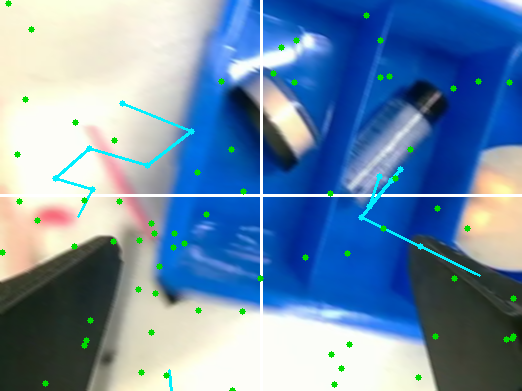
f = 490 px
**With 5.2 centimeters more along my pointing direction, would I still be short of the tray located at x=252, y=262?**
Yes.

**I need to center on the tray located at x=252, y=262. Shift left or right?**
Left.

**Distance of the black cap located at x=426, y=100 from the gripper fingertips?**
21.3 centimeters.

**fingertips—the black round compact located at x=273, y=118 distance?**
13.4 centimeters.

